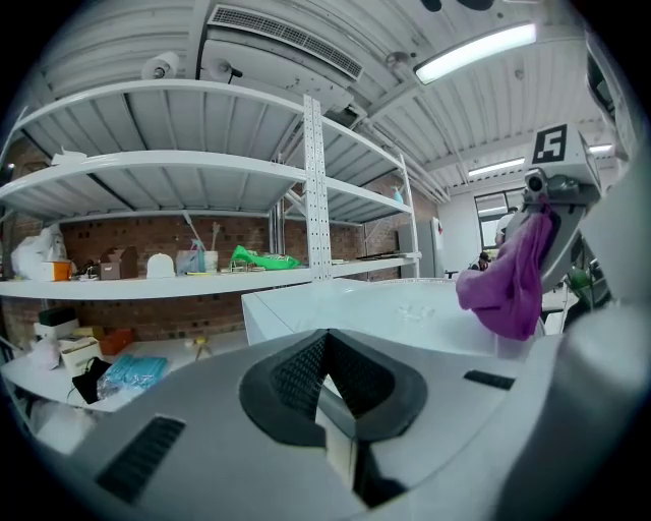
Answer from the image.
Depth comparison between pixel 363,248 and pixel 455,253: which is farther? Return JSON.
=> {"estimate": "pixel 455,253"}
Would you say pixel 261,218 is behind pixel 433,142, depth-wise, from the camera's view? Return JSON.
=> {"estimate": false}
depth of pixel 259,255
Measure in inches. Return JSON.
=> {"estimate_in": 22.9}
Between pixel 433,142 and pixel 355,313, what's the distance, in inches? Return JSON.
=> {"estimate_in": 132.8}
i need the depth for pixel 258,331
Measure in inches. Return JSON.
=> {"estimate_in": 6.5}
